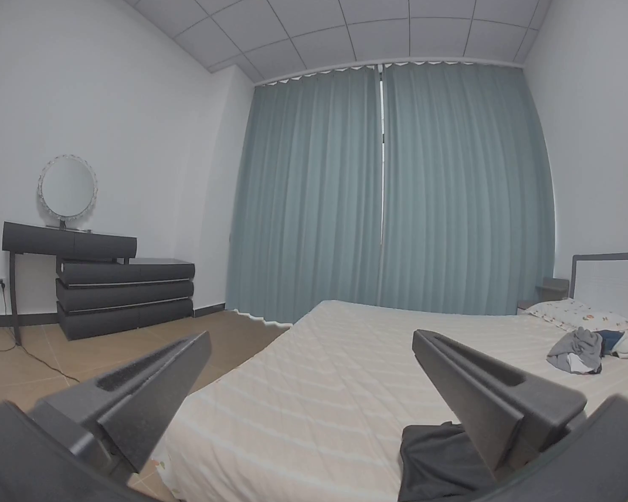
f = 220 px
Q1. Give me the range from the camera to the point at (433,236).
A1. Approx. 1.76 m

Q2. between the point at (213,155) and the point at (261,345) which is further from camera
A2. The point at (213,155)

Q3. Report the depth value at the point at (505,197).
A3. Approx. 1.54 m

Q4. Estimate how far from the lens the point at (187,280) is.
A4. Approx. 1.98 m

